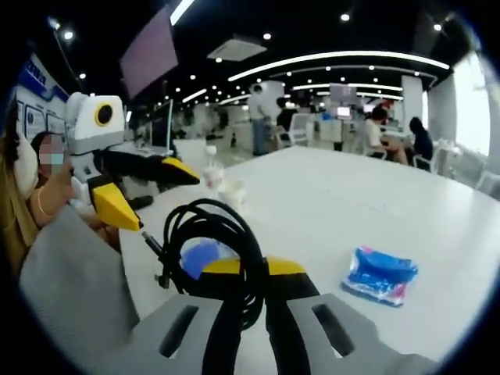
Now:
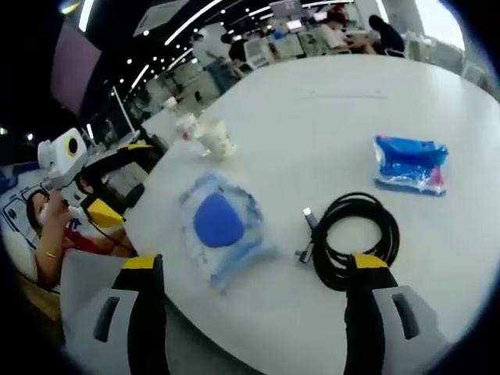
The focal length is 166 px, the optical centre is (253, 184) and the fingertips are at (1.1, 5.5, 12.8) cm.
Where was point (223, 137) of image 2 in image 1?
[239, 201]
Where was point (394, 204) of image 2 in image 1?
[350, 305]
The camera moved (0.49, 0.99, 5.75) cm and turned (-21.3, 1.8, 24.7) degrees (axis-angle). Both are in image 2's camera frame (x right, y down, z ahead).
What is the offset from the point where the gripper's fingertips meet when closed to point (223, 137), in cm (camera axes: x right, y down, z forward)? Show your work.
Same point in image 1: (239, 201)
Lens distortion: small
With the camera's turn undone = (239, 201) rotated by (21.3, -1.8, -24.7) degrees = (229, 146)
Disparity in y = 146 - 137 = 9 px, too small to triangulate
Depth by eye ~ 33.5 cm
Right of the camera ~ -6.2 cm
Down from the camera ~ -9.9 cm
Offset = (right, down, depth) - fingertips = (-6.2, -9.9, 33.5) - (1.1, 5.5, 12.8) = (-7.3, -15.4, 20.7) cm
Between the fingers? no
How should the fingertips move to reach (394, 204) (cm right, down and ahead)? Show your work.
Same point in image 1: (350, 305)
Lens distortion: too large to triangulate
Depth by eye ~ 15.5 cm
Right of the camera ~ 18.1 cm
Down from the camera ~ 2.6 cm
Offset = (right, down, depth) - fingertips = (18.1, 2.6, 15.5) - (1.1, 5.5, 12.8) = (17.0, -2.9, 2.7) cm
Between the fingers? no
